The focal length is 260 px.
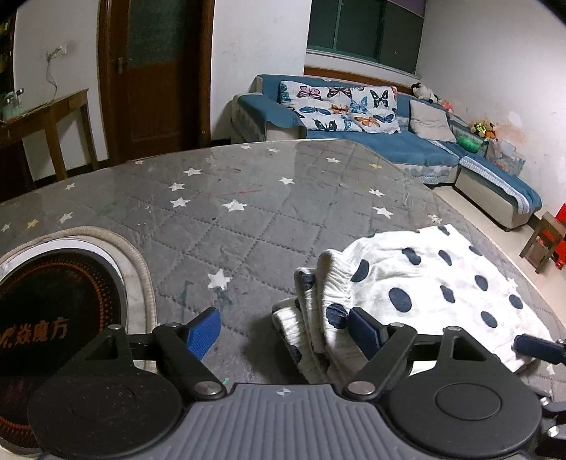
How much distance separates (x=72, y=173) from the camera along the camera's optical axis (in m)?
1.575

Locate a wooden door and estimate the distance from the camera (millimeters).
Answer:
(155, 70), 1548 millimeters

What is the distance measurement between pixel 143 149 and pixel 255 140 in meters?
1.205

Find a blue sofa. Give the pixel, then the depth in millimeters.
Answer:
(371, 138), 1747 millimeters

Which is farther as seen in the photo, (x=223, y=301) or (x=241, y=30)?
(x=241, y=30)

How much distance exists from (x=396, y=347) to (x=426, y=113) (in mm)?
2911

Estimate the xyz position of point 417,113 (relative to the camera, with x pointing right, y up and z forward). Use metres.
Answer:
(1.333, 1.354, 2.150)

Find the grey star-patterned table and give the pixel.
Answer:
(229, 198)

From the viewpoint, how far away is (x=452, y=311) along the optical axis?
16.9 cm

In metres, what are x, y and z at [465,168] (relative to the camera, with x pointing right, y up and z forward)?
(1.634, 0.718, 1.893)

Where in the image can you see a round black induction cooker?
(53,311)

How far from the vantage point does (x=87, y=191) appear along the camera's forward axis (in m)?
0.322

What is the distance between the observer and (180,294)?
20.5 cm

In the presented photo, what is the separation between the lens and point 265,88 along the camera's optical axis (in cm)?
169.7

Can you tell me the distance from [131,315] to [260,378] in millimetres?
118

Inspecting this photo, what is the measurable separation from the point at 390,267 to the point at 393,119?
2.376 m

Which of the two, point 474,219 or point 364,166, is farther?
point 474,219

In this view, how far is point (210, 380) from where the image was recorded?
0.209 feet

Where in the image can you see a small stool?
(545, 240)

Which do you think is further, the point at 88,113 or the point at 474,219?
the point at 474,219

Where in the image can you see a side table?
[45, 117]

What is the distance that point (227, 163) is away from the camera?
0.404 meters

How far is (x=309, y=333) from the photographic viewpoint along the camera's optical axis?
0.468ft
